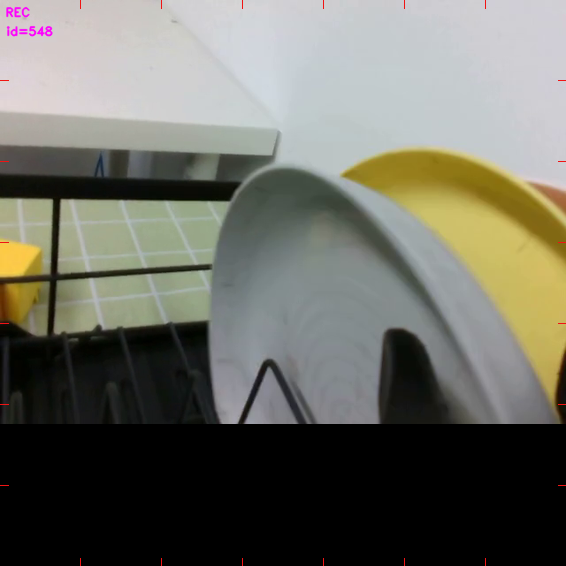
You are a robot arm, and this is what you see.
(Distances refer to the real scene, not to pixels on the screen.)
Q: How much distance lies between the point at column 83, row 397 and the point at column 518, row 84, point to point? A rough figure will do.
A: 31 centimetres.
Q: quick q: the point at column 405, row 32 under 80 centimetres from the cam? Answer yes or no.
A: Yes.
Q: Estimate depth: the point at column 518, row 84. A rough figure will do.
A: 34 centimetres.
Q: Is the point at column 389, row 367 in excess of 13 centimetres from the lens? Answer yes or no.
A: No.
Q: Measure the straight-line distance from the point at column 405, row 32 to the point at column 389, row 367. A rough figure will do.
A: 39 centimetres.
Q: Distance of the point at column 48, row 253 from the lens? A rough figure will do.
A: 40 centimetres.
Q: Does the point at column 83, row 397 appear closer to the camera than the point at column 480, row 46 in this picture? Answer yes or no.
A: Yes.
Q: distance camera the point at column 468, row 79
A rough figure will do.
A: 38 centimetres.
